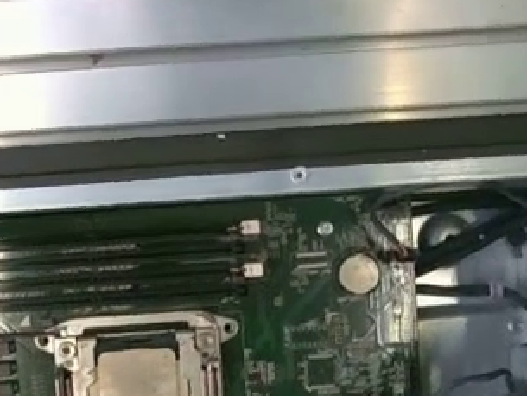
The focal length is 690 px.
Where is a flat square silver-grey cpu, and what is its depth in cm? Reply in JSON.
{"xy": [140, 384], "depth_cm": 34.5}
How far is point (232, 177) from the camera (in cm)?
19.9
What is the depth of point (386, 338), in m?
0.352
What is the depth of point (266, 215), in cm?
35.0
